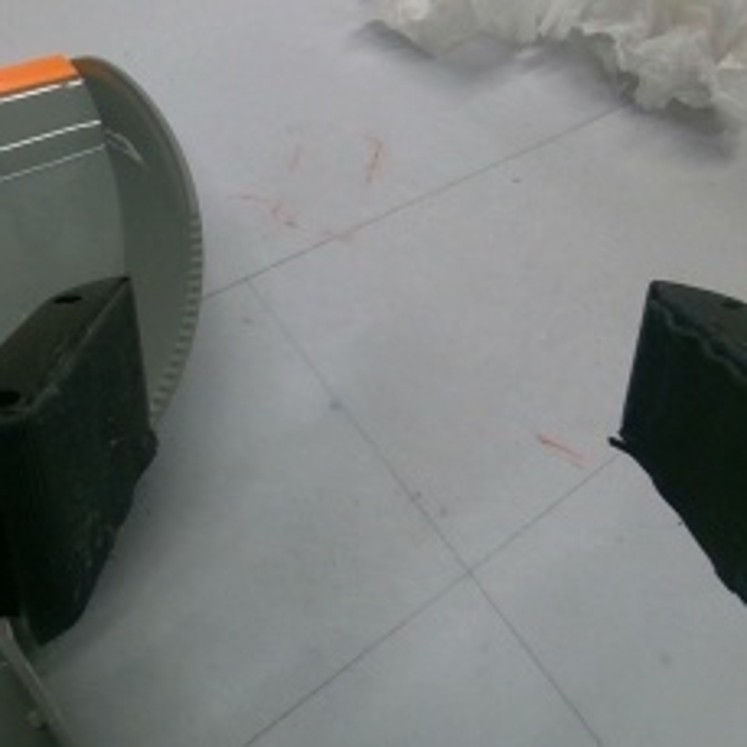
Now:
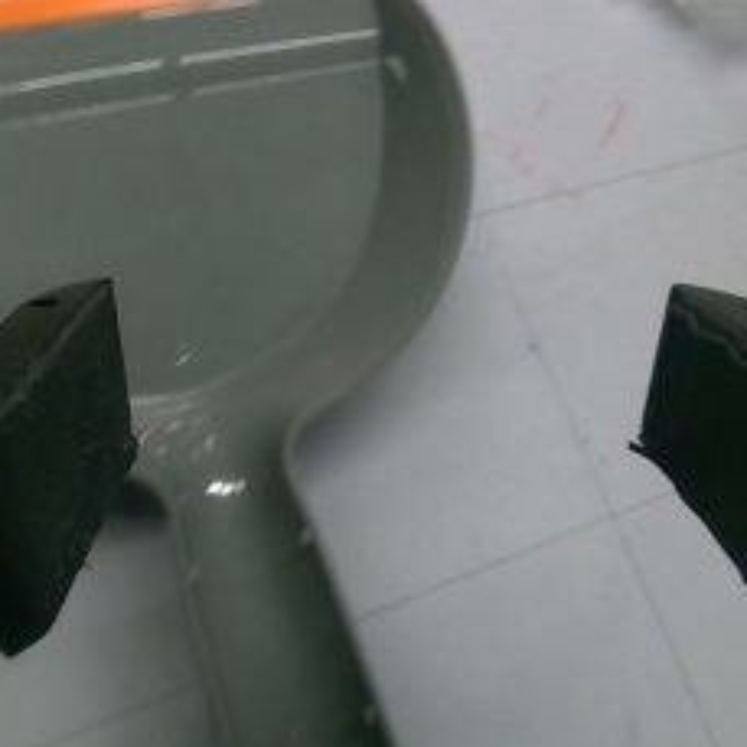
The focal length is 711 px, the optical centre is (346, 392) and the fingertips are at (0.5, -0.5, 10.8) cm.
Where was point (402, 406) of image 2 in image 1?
[194, 510]
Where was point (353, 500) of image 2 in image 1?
[152, 641]
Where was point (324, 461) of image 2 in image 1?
[108, 604]
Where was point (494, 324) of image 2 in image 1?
[286, 391]
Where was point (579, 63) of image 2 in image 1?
[325, 110]
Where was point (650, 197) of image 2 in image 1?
[428, 222]
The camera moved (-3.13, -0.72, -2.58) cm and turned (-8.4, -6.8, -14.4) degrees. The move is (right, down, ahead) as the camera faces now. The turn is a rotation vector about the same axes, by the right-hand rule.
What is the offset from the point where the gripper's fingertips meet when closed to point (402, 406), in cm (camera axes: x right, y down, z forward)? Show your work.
Match in image 1: (194, 510)
Lens distortion: small
With the camera's turn undone = (194, 510) rotated by (8.4, 6.8, 14.4) degrees = (270, 375)
Disparity in x = 270 - 402 = -132 px
Pixels from centre = 270 - 346 = -76 px
Depth = (focal length × move right - pixels from centre × move ahead) / disparity = (711 × (-3.13) - (-76) × (-2.58)) / (-132) = (-2225.43 - 196.08) / (-132) = -2421.51 / (-132) = 18.3 cm
Right of the camera = (x - centre x) × depth / focal length = (402 - 346) × 18.3 / 711 = 1.4 cm
Down from the camera = (y - centre y) × depth / focal length = (406 - 392) × 18.3 / 711 = 0.4 cm
Offset = (right, down, depth) - fingertips = (1.4, 0.4, 18.3) - (0.5, -0.5, 10.8) = (0.9, 0.9, 7.5) cm
Would closing now pinch that exact spot? no
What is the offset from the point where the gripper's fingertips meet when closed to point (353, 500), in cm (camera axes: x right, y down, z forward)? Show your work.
Match in image 1: (152, 641)
Lens distortion: small
With the camera's turn undone = (152, 641) rotated by (8.4, 6.8, 14.4) degrees = (205, 483)
Disparity in x = 205 - 353 = -148 px
Pixels from centre = 205 - 346 = -141 px
Depth = (focal length × move right - pixels from centre × move ahead) / disparity = (711 × (-3.13) - (-141) × (-2.58)) / (-148) = (-2225.43 - 363.78) / (-148) = -2589.21 / (-148) = 17.5 cm
Right of the camera = (x - centre x) × depth / focal length = (353 - 346) × 17.5 / 711 = 0.2 cm
Down from the camera = (y - centre y) × depth / focal length = (500 - 392) × 17.5 / 711 = 2.7 cm
Offset = (right, down, depth) - fingertips = (0.2, 2.7, 17.5) - (0.5, -0.5, 10.8) = (-0.3, 3.2, 6.7) cm
Would closing now pinch that exact spot? no
